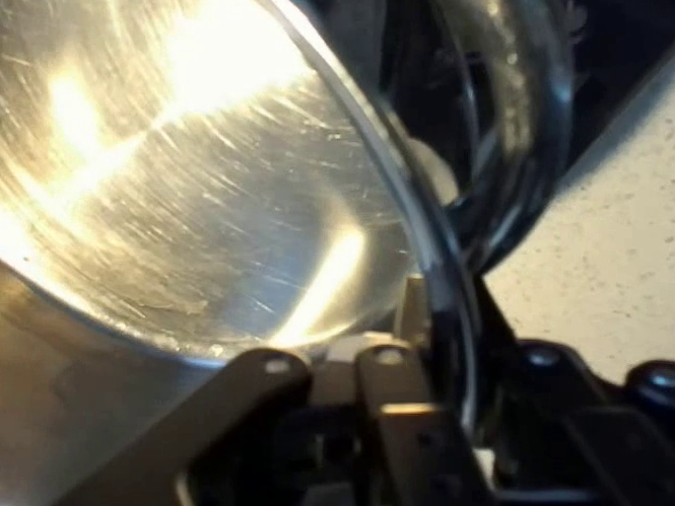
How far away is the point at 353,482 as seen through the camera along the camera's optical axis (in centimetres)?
12.6

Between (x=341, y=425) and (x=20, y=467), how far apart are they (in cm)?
17.4

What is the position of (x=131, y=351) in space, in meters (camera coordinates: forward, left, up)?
(0.269, 0.075, -0.036)

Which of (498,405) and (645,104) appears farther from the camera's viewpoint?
(645,104)

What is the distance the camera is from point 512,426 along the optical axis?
0.13 metres

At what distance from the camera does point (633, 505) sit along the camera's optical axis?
3.44 inches

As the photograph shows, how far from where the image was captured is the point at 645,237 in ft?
1.01

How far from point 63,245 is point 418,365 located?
176 millimetres

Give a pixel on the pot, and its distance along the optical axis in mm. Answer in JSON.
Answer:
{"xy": [129, 128], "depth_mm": 234}

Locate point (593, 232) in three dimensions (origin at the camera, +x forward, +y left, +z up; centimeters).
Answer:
(31.3, -10.5, 0.8)

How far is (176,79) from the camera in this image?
0.22 m

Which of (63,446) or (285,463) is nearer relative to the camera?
(285,463)

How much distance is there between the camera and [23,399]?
257 mm

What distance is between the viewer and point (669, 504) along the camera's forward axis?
0.09m

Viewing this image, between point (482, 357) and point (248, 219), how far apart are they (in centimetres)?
12.1

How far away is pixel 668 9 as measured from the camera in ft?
0.70

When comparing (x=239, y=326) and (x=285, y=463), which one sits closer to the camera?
(x=285, y=463)

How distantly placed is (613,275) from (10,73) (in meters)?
0.25
